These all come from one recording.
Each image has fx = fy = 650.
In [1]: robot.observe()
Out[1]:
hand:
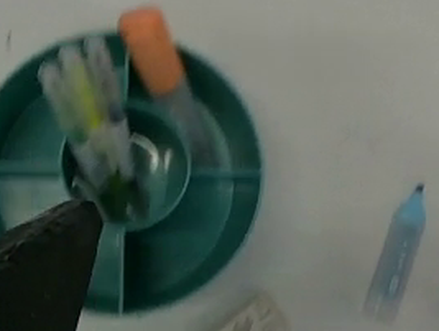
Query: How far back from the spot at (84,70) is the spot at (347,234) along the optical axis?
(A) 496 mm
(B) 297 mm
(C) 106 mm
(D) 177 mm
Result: D
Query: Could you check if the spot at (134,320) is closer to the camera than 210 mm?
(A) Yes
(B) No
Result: B
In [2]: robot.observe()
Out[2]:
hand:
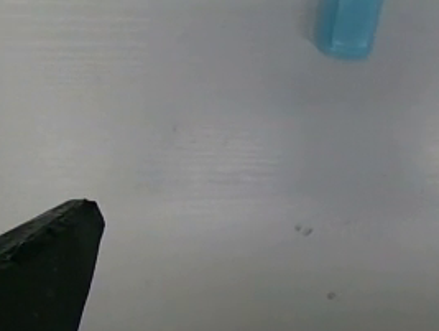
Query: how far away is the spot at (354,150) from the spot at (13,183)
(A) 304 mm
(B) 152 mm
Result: B
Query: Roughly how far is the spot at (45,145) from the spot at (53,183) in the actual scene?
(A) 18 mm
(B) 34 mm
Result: A
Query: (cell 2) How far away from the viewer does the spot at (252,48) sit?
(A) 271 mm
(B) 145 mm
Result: A
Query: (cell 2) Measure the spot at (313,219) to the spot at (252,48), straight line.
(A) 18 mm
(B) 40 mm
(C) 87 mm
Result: C
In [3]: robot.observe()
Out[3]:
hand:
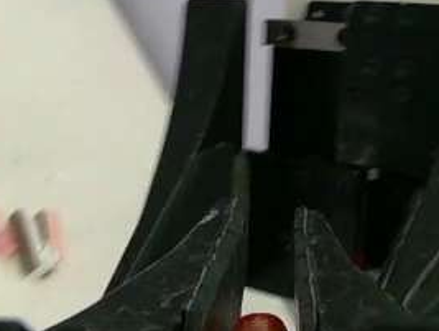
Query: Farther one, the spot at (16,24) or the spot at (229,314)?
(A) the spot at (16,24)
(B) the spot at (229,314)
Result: A
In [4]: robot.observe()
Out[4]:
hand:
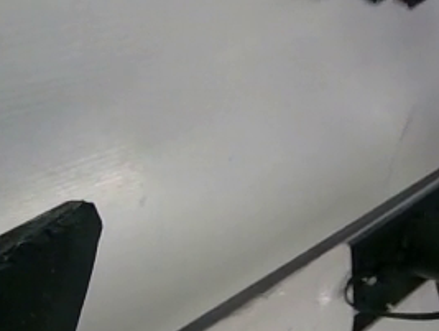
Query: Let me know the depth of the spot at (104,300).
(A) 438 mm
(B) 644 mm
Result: A
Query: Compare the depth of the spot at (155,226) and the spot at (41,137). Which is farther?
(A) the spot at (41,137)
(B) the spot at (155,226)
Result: B
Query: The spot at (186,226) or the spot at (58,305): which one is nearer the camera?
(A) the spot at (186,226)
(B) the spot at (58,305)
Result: B
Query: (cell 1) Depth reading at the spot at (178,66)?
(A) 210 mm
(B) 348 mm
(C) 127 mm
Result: B
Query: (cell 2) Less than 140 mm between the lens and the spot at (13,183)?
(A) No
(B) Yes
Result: A
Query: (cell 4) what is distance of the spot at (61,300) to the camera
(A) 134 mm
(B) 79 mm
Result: A
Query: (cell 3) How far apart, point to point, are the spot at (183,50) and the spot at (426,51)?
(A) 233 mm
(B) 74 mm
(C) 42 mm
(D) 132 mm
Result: B
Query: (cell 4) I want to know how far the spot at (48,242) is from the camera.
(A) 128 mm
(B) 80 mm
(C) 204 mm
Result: A
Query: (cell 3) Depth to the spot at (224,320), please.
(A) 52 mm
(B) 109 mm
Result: B
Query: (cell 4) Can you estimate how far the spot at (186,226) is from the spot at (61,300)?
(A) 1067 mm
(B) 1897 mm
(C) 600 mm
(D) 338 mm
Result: D
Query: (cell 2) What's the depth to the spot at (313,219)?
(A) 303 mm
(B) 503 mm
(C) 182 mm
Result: A
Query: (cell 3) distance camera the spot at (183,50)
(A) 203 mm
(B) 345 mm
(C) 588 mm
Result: A
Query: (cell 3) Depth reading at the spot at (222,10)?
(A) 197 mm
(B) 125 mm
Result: A
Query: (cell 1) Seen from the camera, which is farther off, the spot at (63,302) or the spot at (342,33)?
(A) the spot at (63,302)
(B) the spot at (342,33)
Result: B
